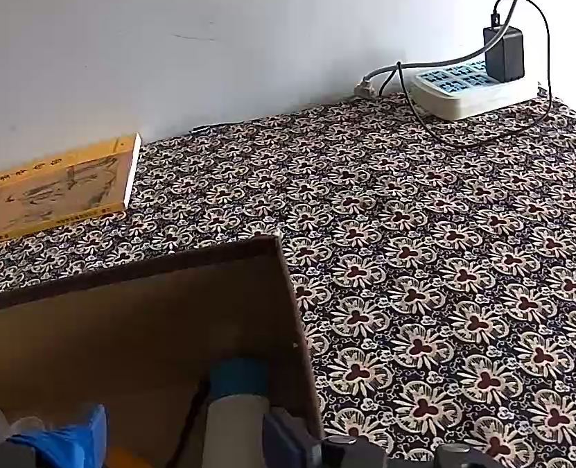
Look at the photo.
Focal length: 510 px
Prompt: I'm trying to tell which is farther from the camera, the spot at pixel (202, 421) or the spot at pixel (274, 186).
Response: The more distant is the spot at pixel (274, 186).

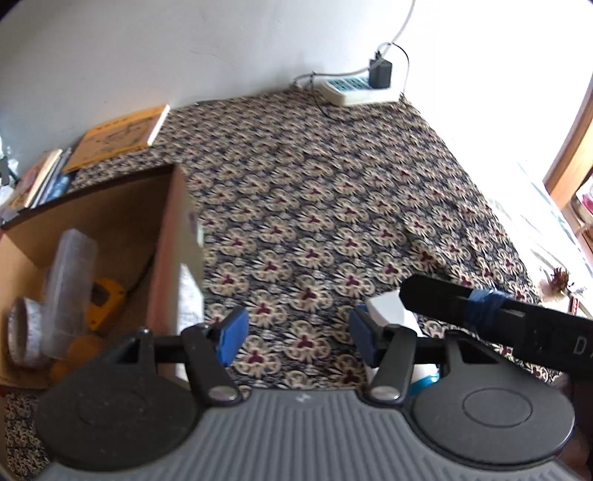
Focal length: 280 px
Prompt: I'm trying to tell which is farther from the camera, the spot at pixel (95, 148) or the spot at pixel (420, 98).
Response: The more distant is the spot at pixel (420, 98).

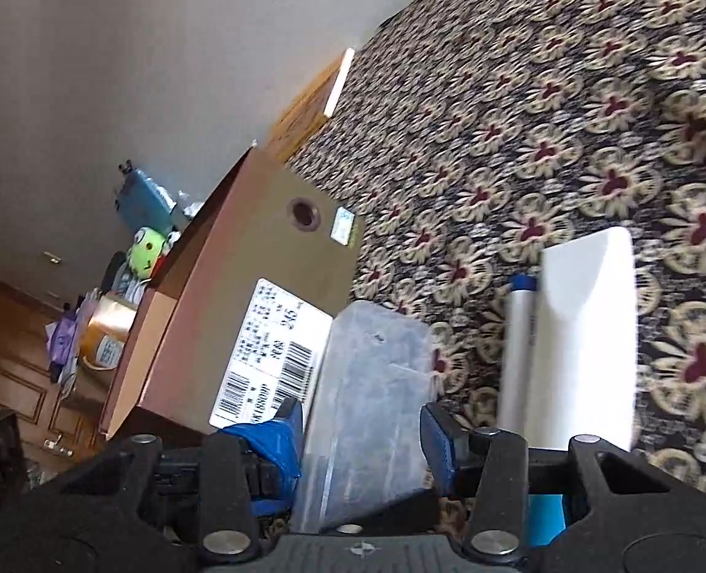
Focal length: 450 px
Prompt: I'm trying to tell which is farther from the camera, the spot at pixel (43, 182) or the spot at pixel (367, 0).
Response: The more distant is the spot at pixel (43, 182).

